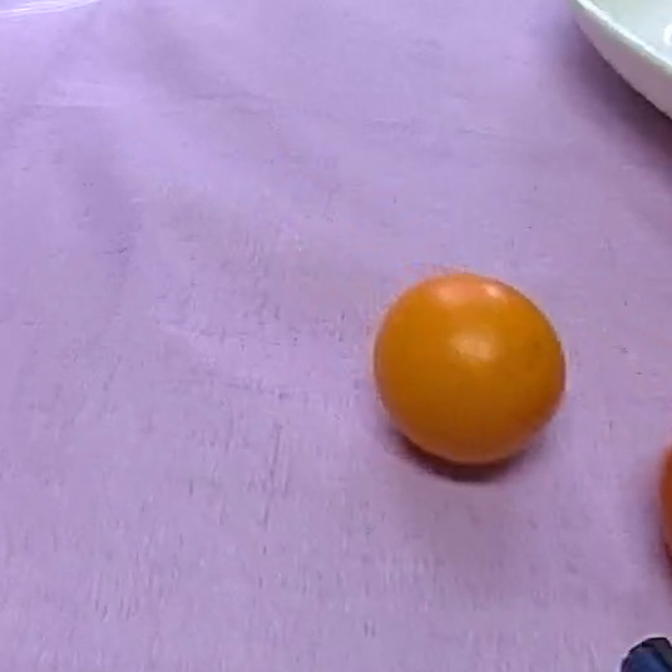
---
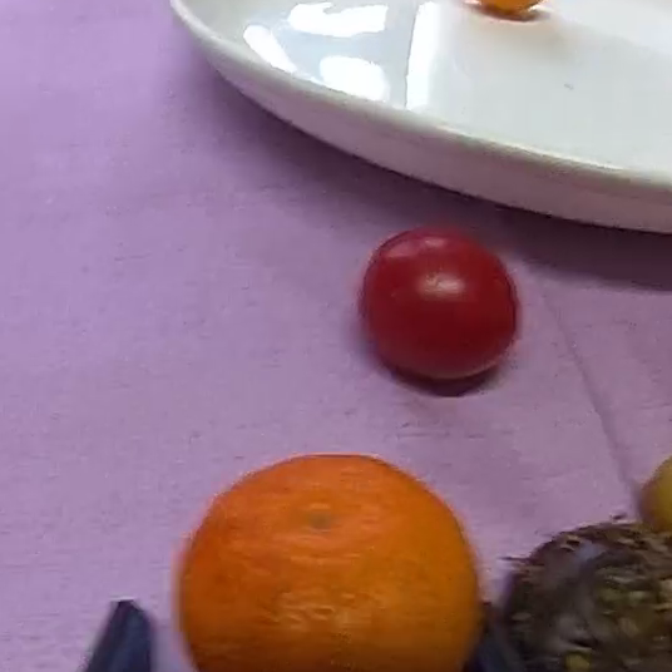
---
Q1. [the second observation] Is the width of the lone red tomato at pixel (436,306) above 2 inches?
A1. No

